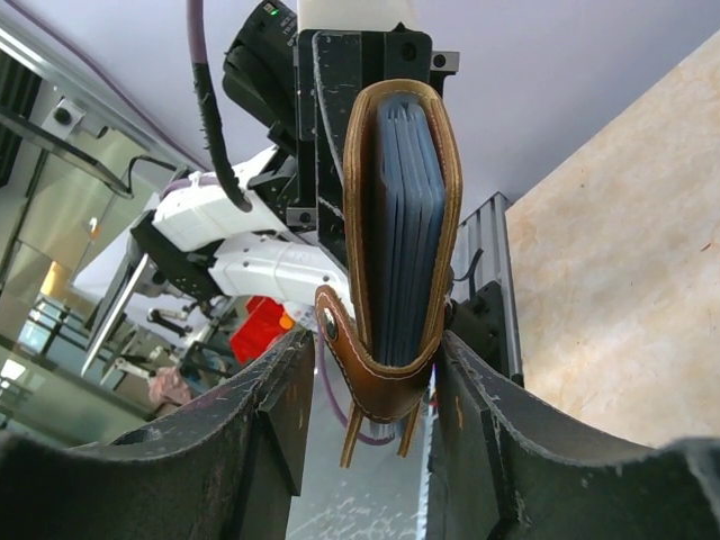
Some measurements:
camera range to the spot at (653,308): 0.37 meters
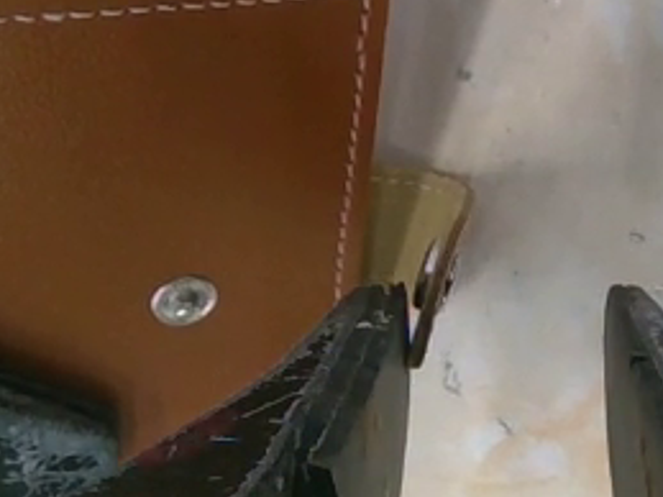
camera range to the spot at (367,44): 0.14 meters
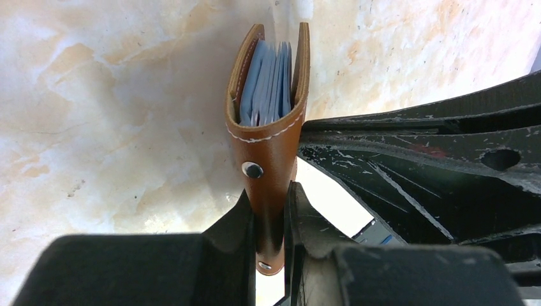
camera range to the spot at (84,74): 0.10 meters
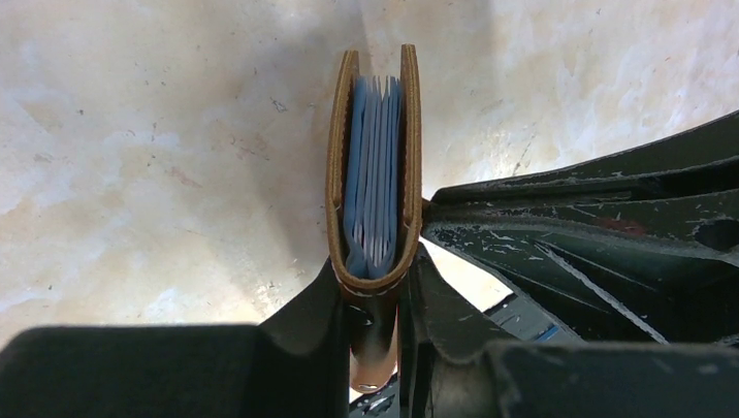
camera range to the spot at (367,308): 0.10 meters
